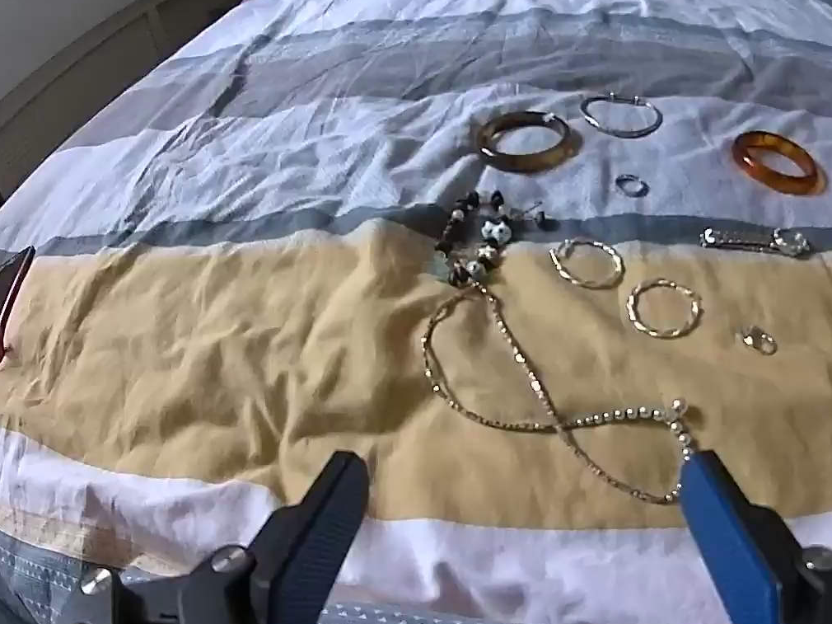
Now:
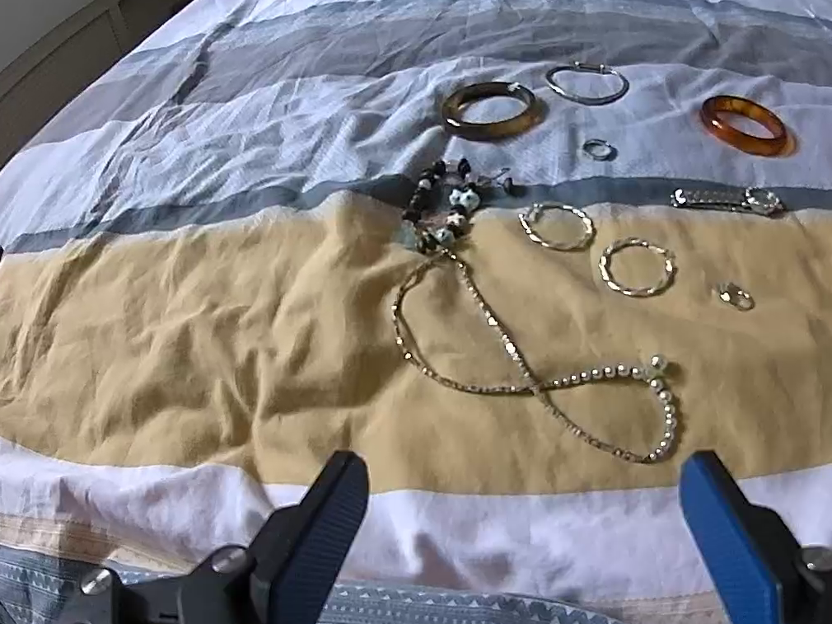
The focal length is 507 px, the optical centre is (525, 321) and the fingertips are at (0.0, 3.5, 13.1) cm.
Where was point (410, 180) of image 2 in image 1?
[444, 210]
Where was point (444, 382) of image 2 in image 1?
[469, 416]
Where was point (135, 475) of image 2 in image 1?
[161, 486]
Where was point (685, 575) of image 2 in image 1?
[692, 616]
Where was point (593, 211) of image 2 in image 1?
[623, 249]
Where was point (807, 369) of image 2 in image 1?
[824, 417]
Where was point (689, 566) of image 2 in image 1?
[696, 607]
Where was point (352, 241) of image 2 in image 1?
[385, 270]
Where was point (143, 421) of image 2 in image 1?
[171, 434]
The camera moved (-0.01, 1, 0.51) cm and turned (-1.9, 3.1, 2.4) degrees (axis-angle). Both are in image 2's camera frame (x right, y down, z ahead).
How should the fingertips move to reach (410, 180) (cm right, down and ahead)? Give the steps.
Same point in image 1: (444, 210)
Lens distortion: too large to triangulate
Estimated depth ≈ 30.7 cm
Right of the camera ≈ -7.3 cm
Down from the camera ≈ -9.0 cm
Offset = (right, down, depth) - fingertips = (-7.3, -9.0, 30.7) - (0.0, 3.5, 13.1) = (-7.3, -12.5, 17.6) cm
Between the fingers? no
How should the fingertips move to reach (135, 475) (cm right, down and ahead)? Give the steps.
Same point in image 1: (161, 486)
Lens distortion: too large to triangulate
Estimated depth ≈ 19.0 cm
Right of the camera ≈ -19.6 cm
Down from the camera ≈ 7.7 cm
Offset = (right, down, depth) - fingertips = (-19.6, 7.7, 19.0) - (0.0, 3.5, 13.1) = (-19.6, 4.2, 5.9) cm
Between the fingers? no
